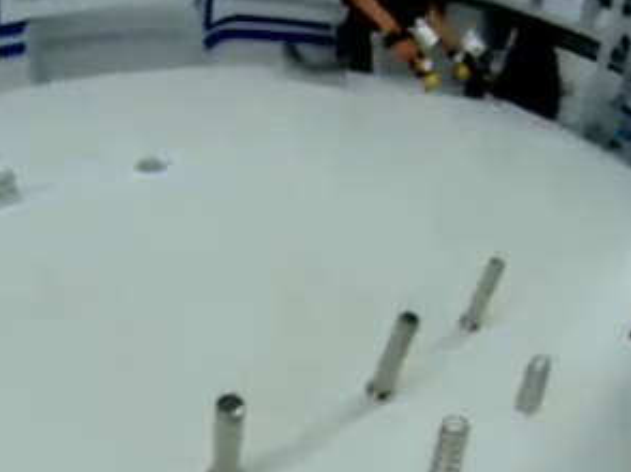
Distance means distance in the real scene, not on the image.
point (243, 151)–point (522, 142) distance: 76.2cm
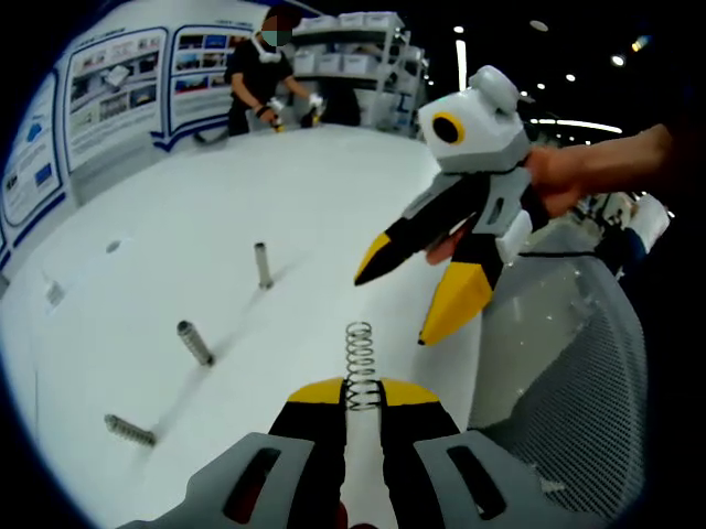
point (387, 235)–point (269, 321) distance: 14.5cm
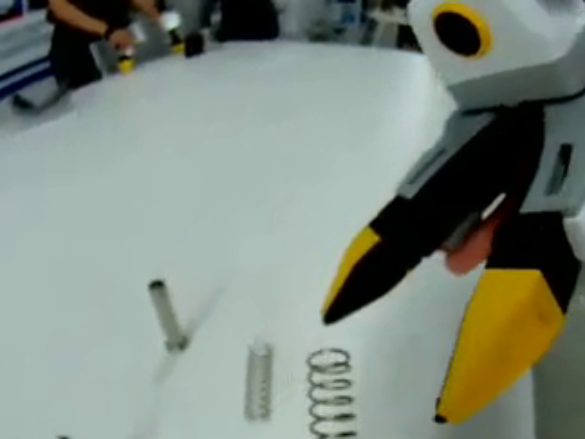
point (529, 324)–point (508, 76) distance: 10.2cm
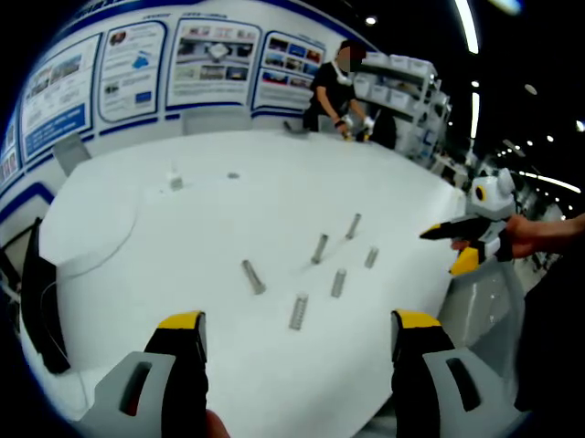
point (244, 144)–point (405, 116) distance: 233.5cm
